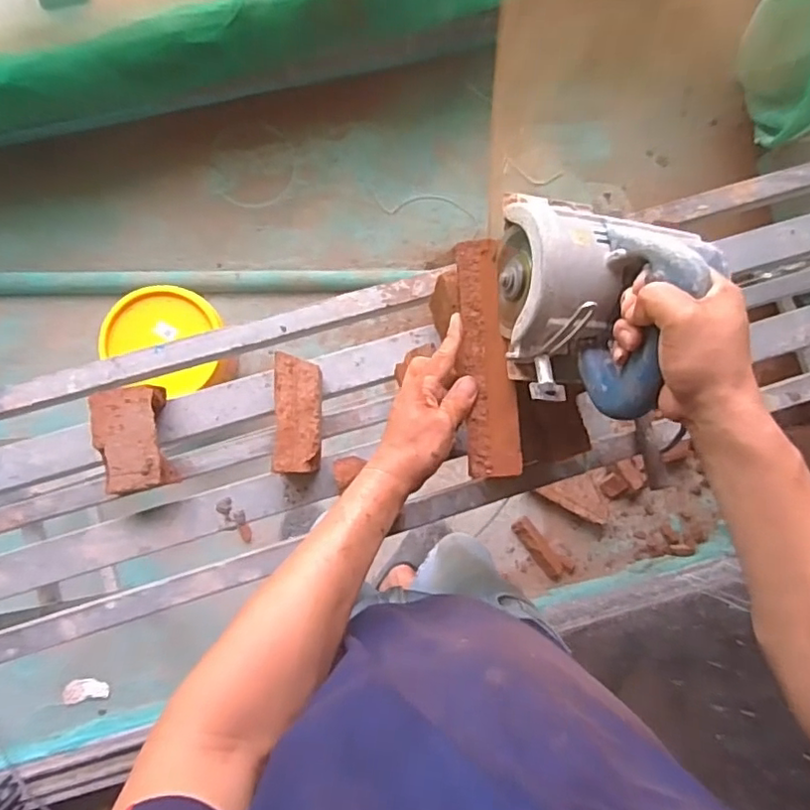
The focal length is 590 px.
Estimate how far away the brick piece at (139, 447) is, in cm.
63.0
